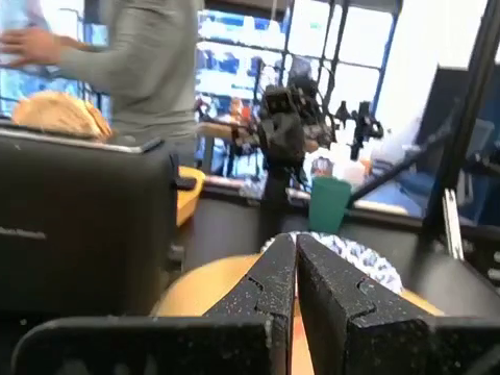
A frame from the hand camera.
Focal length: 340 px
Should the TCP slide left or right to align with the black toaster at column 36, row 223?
The black toaster at column 36, row 223? left.
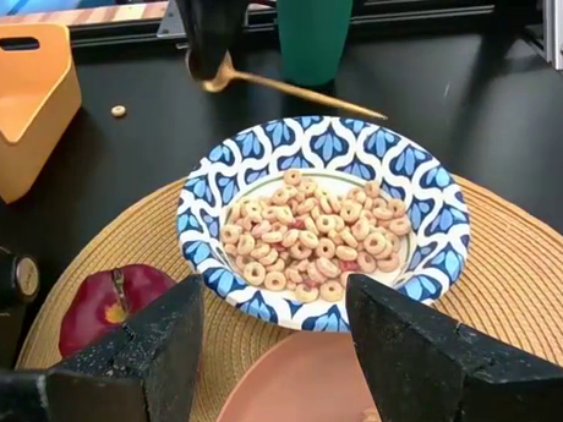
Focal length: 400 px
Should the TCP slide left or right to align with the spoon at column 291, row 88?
The spoon at column 291, row 88? right.
